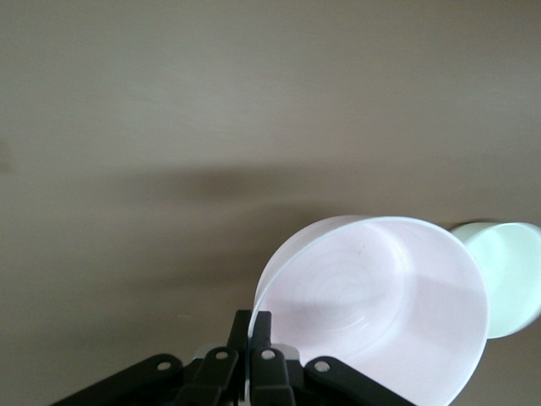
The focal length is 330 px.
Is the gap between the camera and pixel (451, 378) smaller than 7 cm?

no

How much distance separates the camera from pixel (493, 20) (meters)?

That's 0.306 m.

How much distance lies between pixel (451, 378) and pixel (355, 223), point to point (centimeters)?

They're about 10.2 cm apart.

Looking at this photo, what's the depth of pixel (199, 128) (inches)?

11.2 in.

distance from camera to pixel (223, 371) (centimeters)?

10.8 cm or so.

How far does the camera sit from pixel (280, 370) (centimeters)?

Looks like 10.8 cm.

